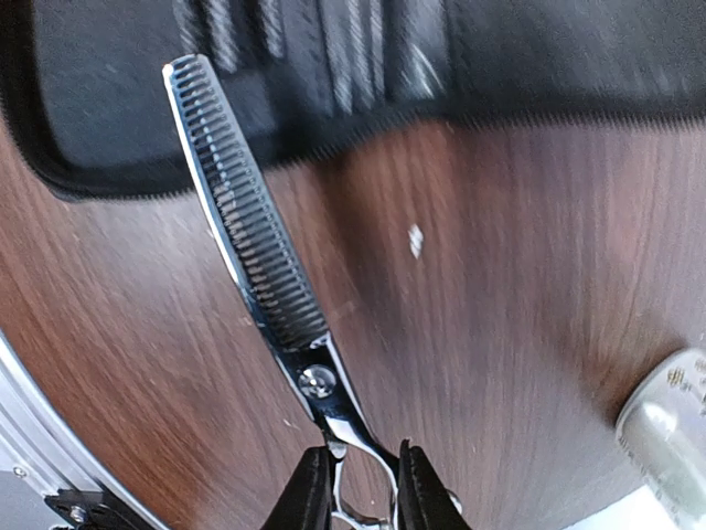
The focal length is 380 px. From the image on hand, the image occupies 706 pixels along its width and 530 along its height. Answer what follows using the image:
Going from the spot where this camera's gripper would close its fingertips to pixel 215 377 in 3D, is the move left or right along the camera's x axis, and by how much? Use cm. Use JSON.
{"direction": "left", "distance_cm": 5.7}

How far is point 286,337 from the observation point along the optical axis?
72mm

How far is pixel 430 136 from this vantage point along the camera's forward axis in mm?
106

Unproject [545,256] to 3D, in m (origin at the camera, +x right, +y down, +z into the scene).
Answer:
(0.071, -0.002, 0.130)

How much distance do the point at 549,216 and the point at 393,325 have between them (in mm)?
70

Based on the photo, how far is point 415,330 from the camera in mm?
136

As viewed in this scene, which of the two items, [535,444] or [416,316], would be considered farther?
[535,444]

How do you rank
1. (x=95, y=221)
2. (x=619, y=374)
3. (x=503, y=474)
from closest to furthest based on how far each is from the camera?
1. (x=95, y=221)
2. (x=619, y=374)
3. (x=503, y=474)

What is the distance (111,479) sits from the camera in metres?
0.159

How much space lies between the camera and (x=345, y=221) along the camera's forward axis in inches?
4.49

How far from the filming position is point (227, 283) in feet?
0.385

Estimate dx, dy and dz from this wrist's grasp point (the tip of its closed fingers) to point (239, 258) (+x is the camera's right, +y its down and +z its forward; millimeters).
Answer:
(-23, -55, -26)

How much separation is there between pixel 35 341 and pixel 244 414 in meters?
0.099

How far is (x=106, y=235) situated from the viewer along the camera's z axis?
0.104 meters

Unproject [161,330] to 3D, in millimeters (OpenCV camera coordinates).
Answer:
(-71, 25, 122)

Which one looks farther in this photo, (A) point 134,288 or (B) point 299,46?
(A) point 134,288

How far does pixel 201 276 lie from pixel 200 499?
0.487 feet

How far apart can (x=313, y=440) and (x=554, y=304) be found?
0.120 metres

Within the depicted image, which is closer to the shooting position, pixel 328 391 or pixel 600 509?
pixel 328 391

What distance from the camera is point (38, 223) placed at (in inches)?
3.82

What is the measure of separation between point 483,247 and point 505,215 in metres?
0.014

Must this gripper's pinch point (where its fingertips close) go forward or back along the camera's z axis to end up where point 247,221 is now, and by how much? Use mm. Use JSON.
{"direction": "back", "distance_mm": 28}

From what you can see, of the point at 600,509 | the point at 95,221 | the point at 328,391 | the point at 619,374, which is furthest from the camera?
the point at 600,509

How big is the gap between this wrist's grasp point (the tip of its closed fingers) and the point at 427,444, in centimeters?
9.1

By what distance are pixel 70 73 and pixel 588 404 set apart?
0.910ft

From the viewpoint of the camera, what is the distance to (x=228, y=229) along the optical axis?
0.064m

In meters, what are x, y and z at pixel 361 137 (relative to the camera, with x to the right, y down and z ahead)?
(0.001, -0.034, 0.098)
